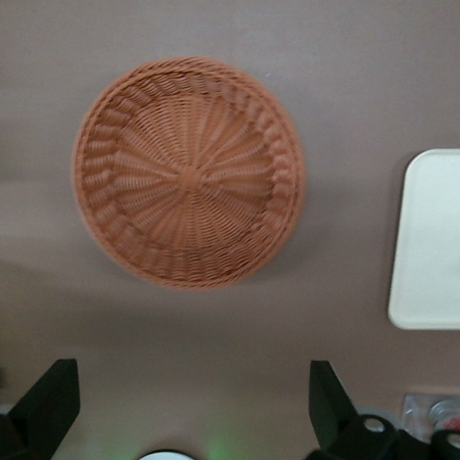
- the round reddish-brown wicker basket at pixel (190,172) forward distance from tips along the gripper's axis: 15.4 inches
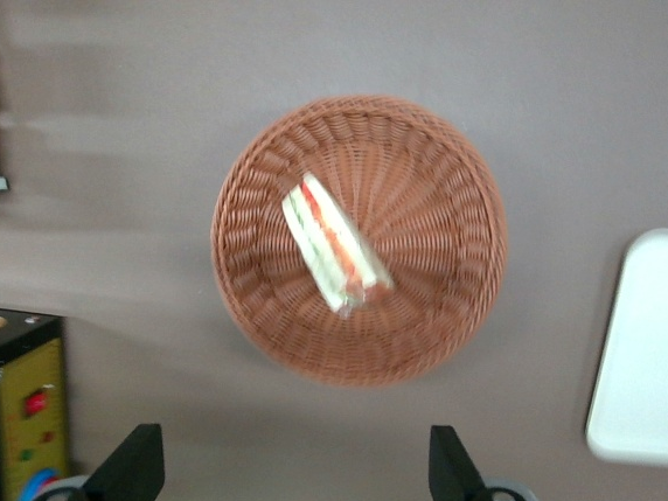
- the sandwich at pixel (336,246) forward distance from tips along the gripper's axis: 9.8 inches
